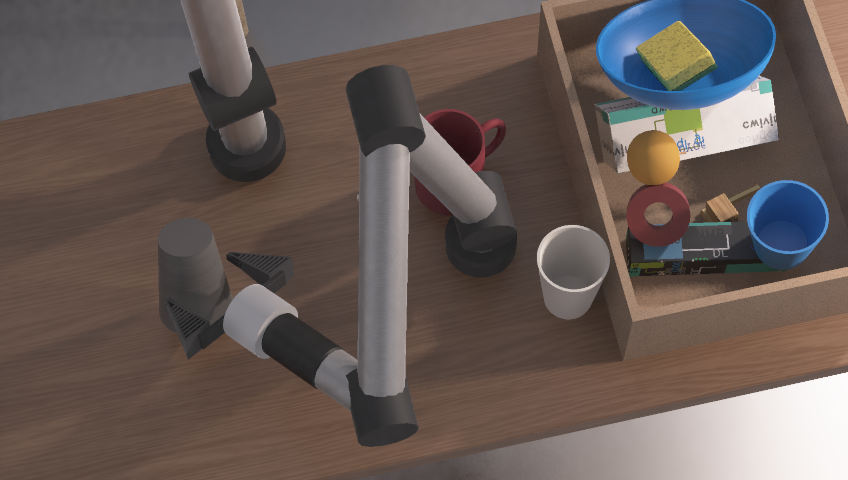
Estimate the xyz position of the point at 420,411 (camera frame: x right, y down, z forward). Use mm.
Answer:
(-4, 188, 1907)

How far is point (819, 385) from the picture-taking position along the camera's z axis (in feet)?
8.603

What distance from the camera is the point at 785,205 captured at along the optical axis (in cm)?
191.1

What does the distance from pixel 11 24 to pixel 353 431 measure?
51.72 inches

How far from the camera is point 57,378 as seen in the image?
6.339 ft

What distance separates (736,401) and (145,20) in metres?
1.156

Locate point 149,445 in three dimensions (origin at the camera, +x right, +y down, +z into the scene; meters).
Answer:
(-0.300, 0.225, 1.898)

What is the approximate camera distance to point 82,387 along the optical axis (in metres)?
1.927

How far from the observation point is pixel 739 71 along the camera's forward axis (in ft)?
6.387

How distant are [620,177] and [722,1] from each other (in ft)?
0.760

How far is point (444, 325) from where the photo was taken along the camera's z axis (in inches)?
76.67

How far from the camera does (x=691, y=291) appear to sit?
1.954 meters

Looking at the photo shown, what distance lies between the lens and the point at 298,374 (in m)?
1.784

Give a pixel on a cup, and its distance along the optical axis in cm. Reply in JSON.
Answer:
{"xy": [571, 269], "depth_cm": 195.2}

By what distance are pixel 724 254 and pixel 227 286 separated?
21.66 inches
